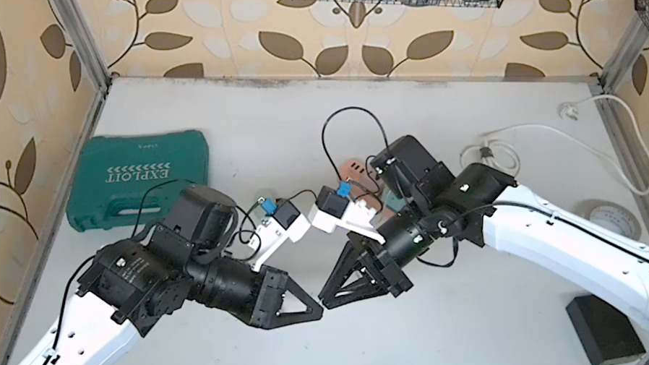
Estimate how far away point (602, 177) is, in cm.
105.6
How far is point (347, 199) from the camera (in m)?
0.636
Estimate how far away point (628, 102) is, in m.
1.190
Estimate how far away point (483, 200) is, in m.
0.565
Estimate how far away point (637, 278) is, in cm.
46.3
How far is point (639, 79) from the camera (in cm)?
116.4
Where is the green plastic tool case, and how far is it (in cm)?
(113, 183), 99.5 cm
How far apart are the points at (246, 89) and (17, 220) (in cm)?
52.2
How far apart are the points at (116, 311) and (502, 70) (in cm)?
102.8
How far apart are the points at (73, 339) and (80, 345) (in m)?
0.010
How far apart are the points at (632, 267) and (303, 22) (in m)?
0.818
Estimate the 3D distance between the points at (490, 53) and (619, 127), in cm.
32.5
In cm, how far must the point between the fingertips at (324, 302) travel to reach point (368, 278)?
6.5
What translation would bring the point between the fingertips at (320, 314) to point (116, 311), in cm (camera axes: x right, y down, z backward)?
-18.1, -6.2, 17.4
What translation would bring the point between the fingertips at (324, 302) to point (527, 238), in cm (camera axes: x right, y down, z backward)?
20.1, -10.6, 13.4
